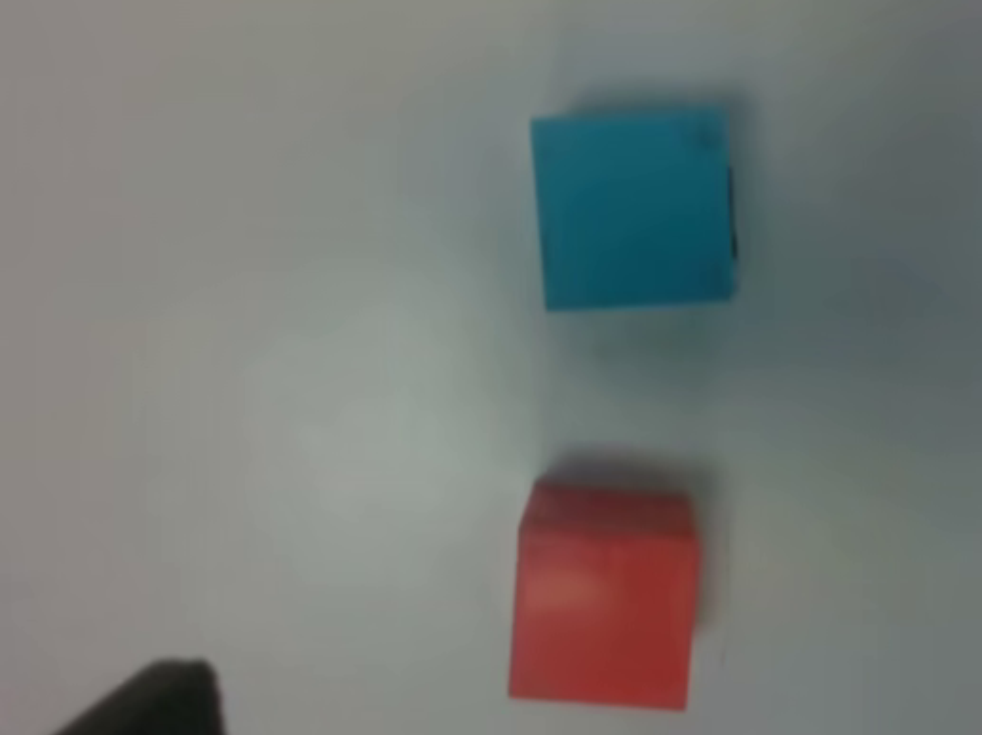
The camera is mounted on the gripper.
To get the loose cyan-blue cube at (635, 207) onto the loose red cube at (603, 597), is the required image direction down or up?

down

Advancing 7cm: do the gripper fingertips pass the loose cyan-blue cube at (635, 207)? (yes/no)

no

